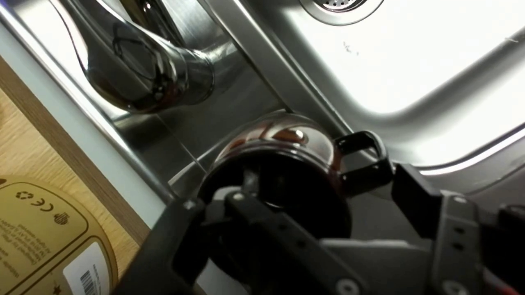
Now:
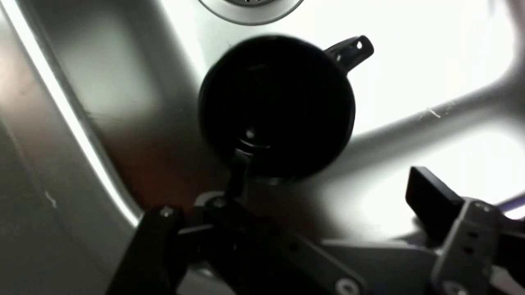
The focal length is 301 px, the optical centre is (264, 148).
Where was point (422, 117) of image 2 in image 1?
[503, 46]
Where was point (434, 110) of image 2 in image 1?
[512, 38]
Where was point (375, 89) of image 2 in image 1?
[459, 37]
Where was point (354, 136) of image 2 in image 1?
[451, 76]
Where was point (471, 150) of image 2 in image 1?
out of view
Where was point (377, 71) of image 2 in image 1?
[457, 22]
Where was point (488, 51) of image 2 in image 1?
out of view
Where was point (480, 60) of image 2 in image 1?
out of view
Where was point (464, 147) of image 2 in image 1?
out of view
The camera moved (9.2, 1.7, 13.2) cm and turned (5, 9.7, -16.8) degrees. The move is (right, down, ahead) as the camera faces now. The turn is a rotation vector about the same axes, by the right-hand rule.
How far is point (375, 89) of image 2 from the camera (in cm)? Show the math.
In image 1: (459, 37)
Lens distortion: small
Corrected for the turn = (459, 37) rotated by (-5, -9.7, 16.8) degrees = (408, 121)
Shift in x = 408 - 375 = 33 px
Pixels from centre = 408 - 264 = 144 px
Depth = (focal length * move right - pixels from centre * move ahead) / shift = (301 * 9.2 - 144 * 13.2) / 33 = (2769.2 - 1900.8) / 33 = 868.4 / 33 = 26.3 cm
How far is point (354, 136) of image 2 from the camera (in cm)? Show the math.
In image 1: (451, 76)
Lens distortion: small
Corrected for the turn = (451, 76) rotated by (-5, -9.7, 16.8) degrees = (393, 152)
Shift in x = 393 - 354 = 39 px
Pixels from centre = 393 - 264 = 129 px
Depth = (focal length * move right - pixels from centre * move ahead) / shift = (301 * 9.2 - 129 * 13.2) / 39 = (2769.2 - 1702.8) / 39 = 1066.4 / 39 = 27.3 cm
